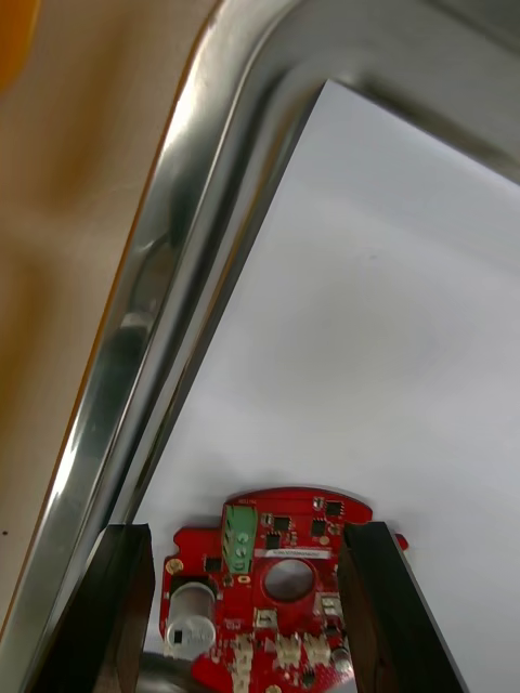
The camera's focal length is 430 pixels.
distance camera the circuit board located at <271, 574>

6 in.

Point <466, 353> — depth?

5 in.

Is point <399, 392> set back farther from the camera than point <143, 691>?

No.

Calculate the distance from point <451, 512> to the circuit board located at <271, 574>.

3 in.

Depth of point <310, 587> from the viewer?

6 in.

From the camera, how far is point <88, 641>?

3 in.

